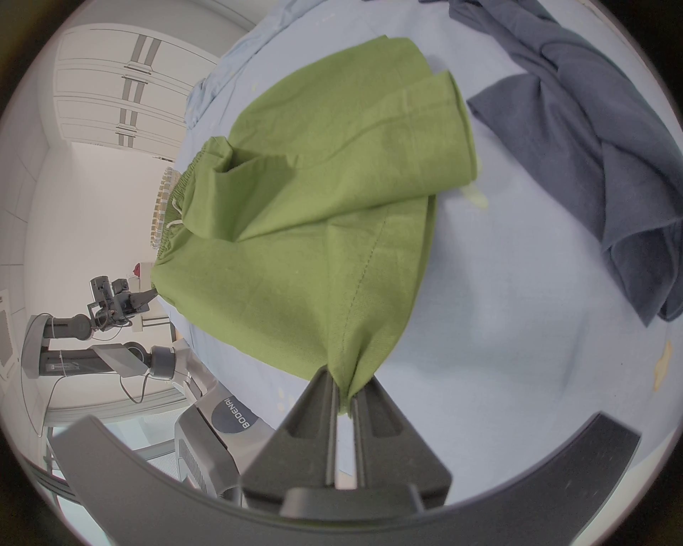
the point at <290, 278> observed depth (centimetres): 14.2
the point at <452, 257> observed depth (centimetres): 9.1
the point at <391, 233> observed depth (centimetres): 9.3
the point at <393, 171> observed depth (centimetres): 8.1
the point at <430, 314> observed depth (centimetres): 9.6
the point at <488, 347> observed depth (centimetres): 7.8
